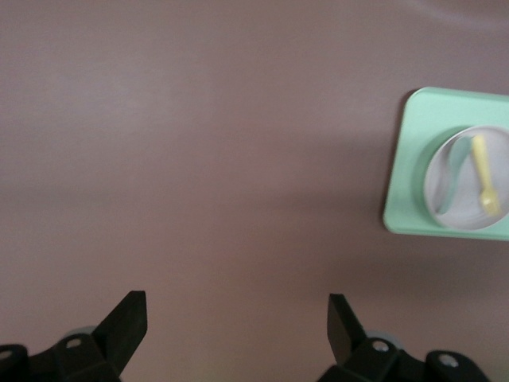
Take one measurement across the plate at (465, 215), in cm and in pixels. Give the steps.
Real size ≈ 18.8 cm
Edges: (466, 129), (466, 230)
Size in pixels = 230 - 129 = 101 px
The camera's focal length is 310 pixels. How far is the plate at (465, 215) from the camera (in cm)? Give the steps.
Distance from the camera = focal length · real size / size in pixels = 310 · 18.8 / 101 = 57.7 cm
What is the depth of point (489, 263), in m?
0.63
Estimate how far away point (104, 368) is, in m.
0.09
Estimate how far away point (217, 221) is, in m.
0.57
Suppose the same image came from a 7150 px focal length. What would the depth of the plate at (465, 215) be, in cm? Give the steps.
Distance from the camera = focal length · real size / size in pixels = 7150 · 18.8 / 101 = 1330.9 cm
